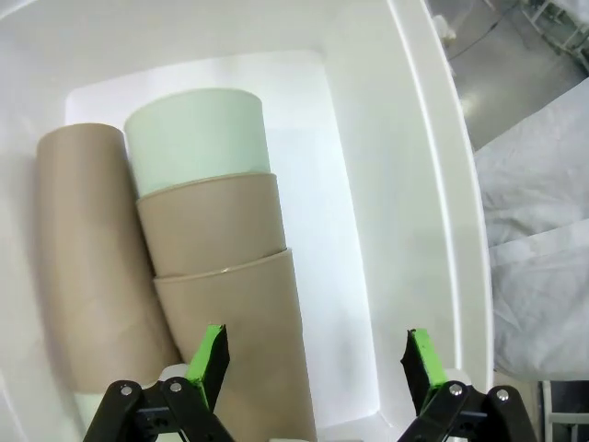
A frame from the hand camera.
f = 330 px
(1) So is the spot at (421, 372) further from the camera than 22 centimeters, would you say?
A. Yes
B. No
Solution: B
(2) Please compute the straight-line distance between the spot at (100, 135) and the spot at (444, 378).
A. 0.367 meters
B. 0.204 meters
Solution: B
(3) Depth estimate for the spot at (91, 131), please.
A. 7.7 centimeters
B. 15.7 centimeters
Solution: B
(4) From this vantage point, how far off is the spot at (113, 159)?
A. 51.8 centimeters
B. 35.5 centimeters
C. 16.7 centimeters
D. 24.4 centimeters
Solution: C
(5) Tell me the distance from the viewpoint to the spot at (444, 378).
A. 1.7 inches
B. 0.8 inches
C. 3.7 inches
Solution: C
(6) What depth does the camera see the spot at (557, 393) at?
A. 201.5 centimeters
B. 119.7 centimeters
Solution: B
